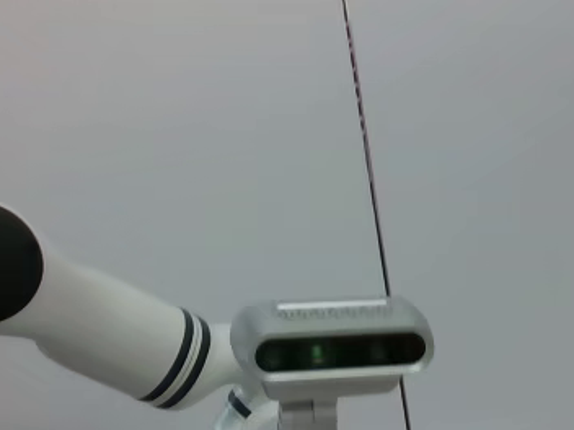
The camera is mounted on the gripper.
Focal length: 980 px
Estimate how far from the lens the spot at pixel <467, 65> is. Answer in cm. Answer: 89.9
More than 200 centimeters between the camera and the spot at pixel <23, 111>? Answer yes or no. Answer: no
For this image, determine the depth of the spot at pixel <540, 349>. Answer in cm. Answer: 88.3
Is the spot at pixel <379, 261> more than 44 centimeters from where the picture was taken? Answer yes or no. Answer: yes
The spot at pixel <382, 176> is less than 200 centimeters from camera, true? Answer yes or no. Answer: yes
What distance is the spot at pixel <429, 274> from the camera at? Answer in cm. Answer: 89.0
